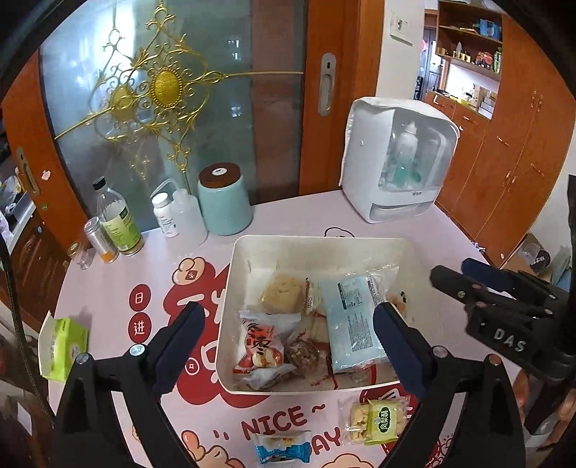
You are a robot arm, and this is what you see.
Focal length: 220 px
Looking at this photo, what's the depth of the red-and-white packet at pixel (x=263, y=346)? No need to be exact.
Roughly 27 cm

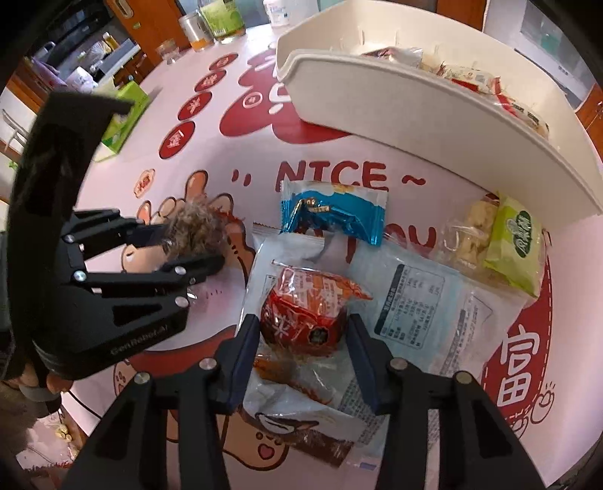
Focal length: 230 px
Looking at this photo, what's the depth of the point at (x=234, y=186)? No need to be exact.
Roughly 19 cm

